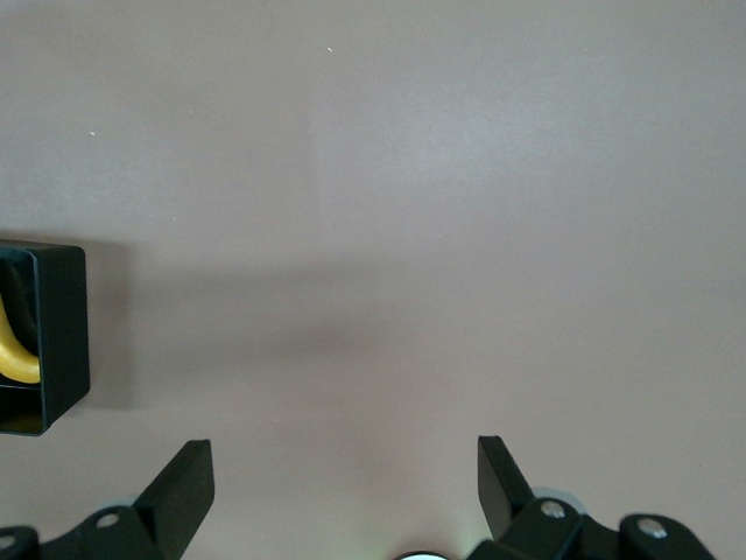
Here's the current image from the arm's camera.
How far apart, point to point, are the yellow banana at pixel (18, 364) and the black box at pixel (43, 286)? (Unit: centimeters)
15.4 centimeters.
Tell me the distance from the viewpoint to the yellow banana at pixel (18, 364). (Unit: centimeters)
60.8 centimeters.
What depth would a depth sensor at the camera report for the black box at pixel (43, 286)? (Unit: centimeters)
53.9 centimeters.
